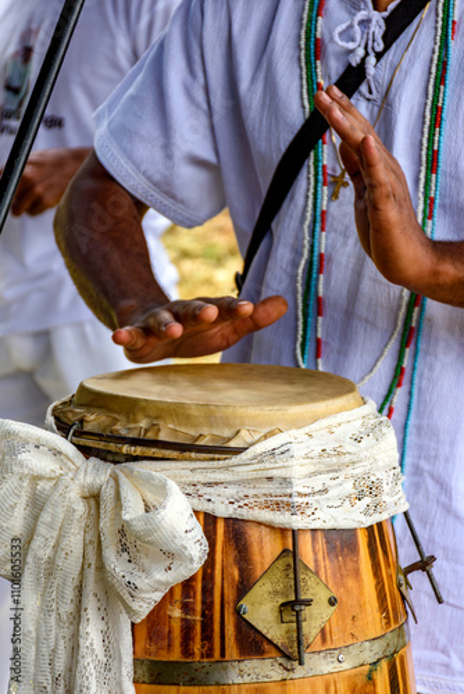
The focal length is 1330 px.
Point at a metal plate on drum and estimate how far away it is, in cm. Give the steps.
Position in the image: (281, 615)
Edge pixels: (277, 558), (297, 657)
Apparent span = sqrt((297 - 277)^2 + (657 - 558)^2) = 101 px
Real span ≈ 9.0 cm
Depth = focal length * real span / apparent span = 1330 * 9.0 / 101 = 118.5 cm
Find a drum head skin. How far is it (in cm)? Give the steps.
Position in the image: (207, 403)
Edge pixels: (54, 408), (360, 397)
Apparent span = sqrt((360 - 54)^2 + (408 - 397)^2) = 306 px
Real span ≈ 28.8 cm
Depth = focal length * real span / apparent span = 1330 * 28.8 / 306 = 125.2 cm
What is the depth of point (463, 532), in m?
1.525
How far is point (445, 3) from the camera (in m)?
1.513
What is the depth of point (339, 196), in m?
1.574
